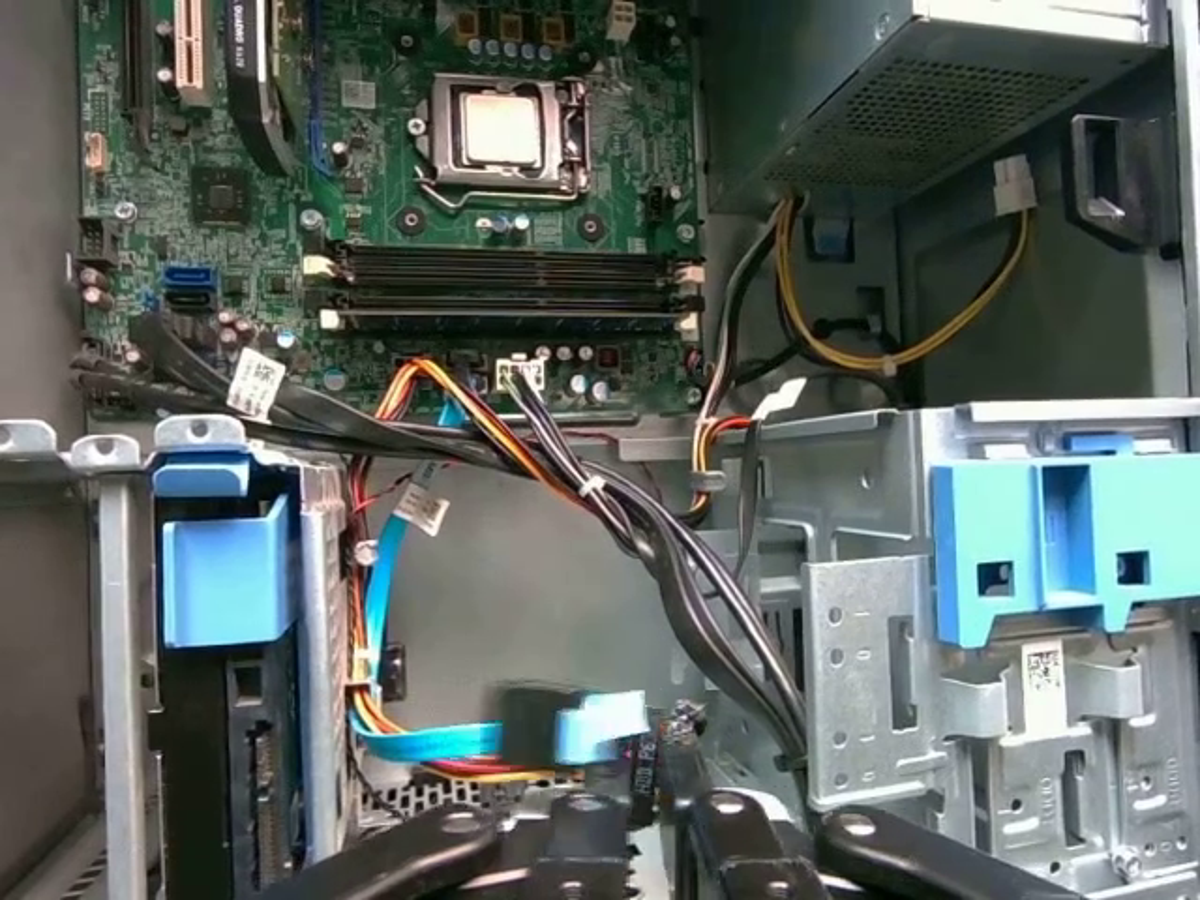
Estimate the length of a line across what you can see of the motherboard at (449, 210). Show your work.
True size ≈ 24.6 cm
Edges: (81, 210), (698, 210)
Size in the image = 698 - 81 = 617 px
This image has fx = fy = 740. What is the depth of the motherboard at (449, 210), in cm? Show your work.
Distance = focal length · true size / size in the image = 740 · 24.6 / 617 = 29.5 cm
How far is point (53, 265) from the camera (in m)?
0.26
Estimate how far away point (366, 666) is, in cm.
23.5
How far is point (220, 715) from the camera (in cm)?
15.8
